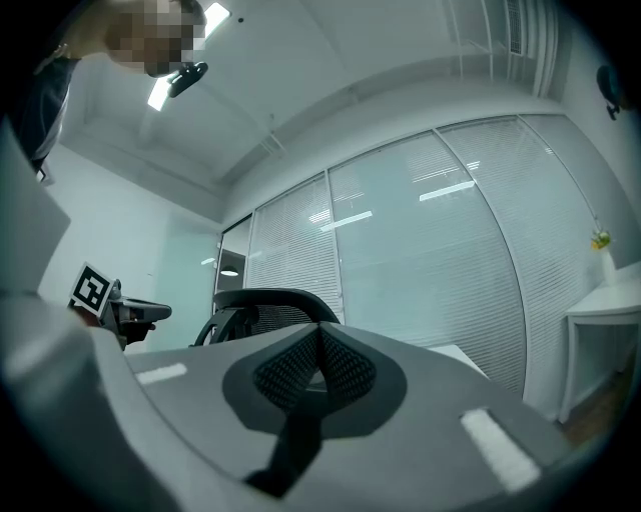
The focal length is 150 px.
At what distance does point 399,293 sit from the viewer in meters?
0.818

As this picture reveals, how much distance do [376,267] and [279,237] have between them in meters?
0.958

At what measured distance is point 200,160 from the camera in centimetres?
194.9

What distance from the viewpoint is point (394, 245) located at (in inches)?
35.73

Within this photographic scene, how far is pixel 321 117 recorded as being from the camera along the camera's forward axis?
5.723 feet

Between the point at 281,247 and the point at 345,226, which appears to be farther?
the point at 281,247

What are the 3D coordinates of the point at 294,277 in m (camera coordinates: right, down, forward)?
(-0.213, 0.212, 1.225)

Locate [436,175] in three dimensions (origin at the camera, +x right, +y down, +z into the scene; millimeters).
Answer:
(826, -548, 860)

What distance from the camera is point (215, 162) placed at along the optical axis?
6.775ft

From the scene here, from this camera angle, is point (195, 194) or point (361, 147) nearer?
point (361, 147)

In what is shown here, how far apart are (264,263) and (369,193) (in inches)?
45.70

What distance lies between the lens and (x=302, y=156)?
1.676m

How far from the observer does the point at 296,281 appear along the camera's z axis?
1.202m

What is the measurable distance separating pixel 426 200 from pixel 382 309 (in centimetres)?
76.9

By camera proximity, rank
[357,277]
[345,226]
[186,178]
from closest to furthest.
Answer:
[357,277] < [345,226] < [186,178]

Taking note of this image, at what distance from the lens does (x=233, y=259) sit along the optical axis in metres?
1.919

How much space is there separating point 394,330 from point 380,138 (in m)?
1.602

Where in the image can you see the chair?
[262,304]
